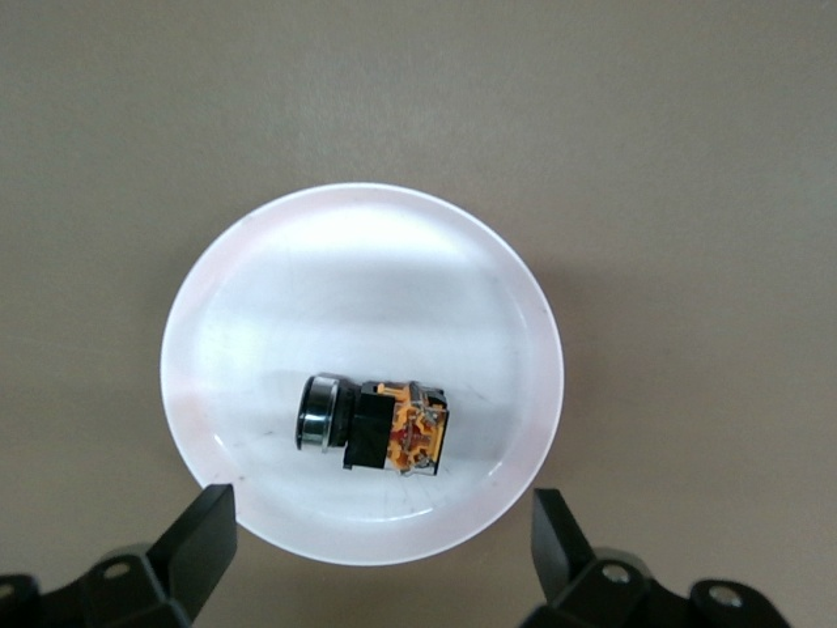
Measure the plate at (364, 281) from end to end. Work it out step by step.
Real span ≈ 18.3 cm
Edges: (161, 374), (563, 374)
Span in the image = 563 − 161 = 402 px
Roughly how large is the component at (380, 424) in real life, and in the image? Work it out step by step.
Real span ≈ 6.5 cm
Edges: (298, 417), (444, 431)
Span in the image = √((444 − 298)² + (431 − 417)²) = 147 px
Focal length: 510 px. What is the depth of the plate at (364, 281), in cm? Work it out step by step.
Distance = focal length × real span ÷ span in the image = 510 × 18.3 ÷ 402 = 23.2 cm
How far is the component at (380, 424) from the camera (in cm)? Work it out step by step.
Distance = focal length × real span ÷ span in the image = 510 × 6.5 ÷ 147 = 22.6 cm
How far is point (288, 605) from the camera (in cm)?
27.6
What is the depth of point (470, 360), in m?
0.249
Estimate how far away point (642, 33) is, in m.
0.219
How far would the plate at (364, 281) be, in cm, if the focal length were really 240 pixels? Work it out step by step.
Distance = focal length × real span ÷ span in the image = 240 × 18.3 ÷ 402 = 10.9 cm
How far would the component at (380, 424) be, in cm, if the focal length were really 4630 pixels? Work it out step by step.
Distance = focal length × real span ÷ span in the image = 4630 × 6.5 ÷ 147 = 204.7 cm
